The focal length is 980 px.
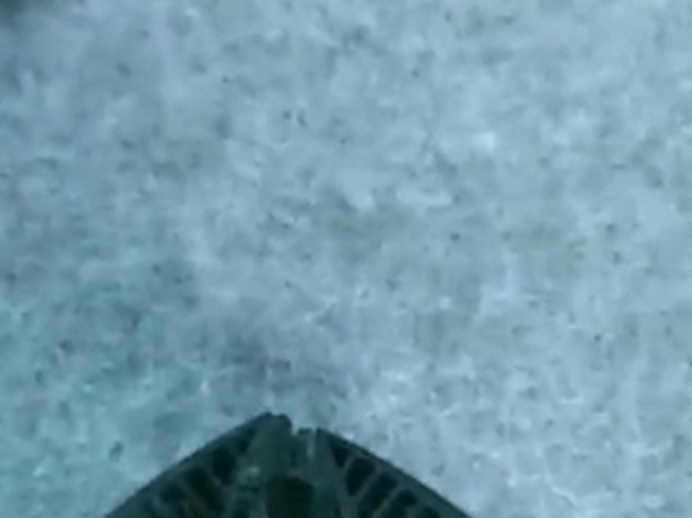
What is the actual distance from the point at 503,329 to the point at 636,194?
2.7 centimetres

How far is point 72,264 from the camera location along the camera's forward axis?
138 millimetres

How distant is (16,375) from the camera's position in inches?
5.37

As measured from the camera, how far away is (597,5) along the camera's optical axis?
13.5cm

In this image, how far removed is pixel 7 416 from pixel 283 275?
0.042 meters

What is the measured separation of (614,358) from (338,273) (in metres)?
0.040

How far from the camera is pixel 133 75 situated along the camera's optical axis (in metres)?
0.142

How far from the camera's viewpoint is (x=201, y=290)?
0.451ft

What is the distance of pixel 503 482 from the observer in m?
0.129

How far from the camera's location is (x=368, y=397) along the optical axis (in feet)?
0.440

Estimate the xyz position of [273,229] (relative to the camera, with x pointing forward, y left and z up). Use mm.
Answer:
(138, 10, 4)

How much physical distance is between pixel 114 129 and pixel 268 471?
0.179ft

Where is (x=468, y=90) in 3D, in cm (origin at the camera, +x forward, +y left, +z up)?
(13.9, -1.7, 2.4)

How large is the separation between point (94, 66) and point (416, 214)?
0.166 ft

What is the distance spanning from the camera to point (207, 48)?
14.2 centimetres

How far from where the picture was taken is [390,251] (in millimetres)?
138

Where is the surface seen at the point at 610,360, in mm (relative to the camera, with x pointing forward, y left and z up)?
(132, -36, -14)

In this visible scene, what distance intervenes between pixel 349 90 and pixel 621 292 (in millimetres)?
48
